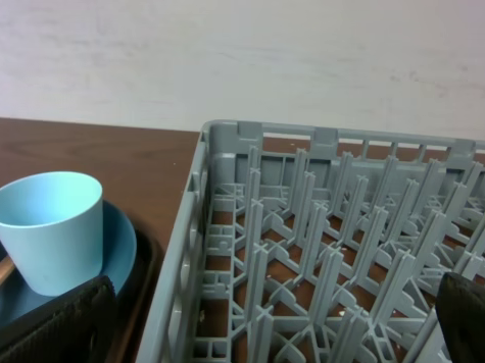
> I want to add a text label beside the light-blue cup on its side facing the gripper. Should it go to the left or right of the light-blue cup?
Right.
> Measuring x from the photo's centre, increasing to the right, is the light-blue cup's horizontal error negative or positive?
Negative.
